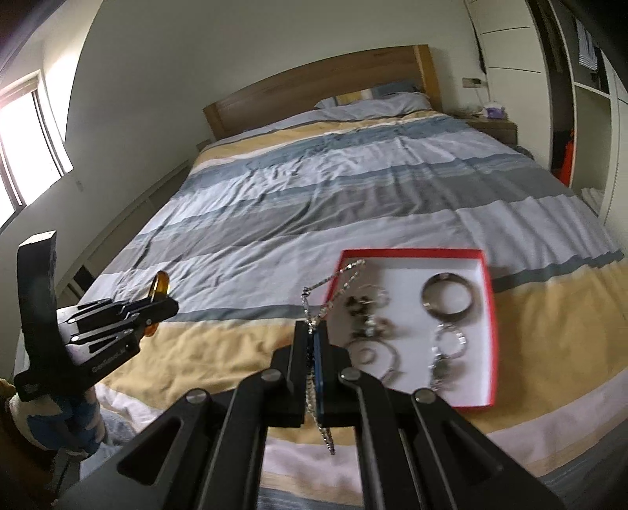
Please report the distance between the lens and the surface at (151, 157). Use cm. 158.6 cm.
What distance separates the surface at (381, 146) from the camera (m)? 0.785 m.
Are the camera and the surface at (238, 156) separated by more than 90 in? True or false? False.
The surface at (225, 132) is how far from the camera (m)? 1.760 m.
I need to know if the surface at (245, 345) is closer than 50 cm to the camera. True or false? True.
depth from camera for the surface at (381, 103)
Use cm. 124.2 cm.
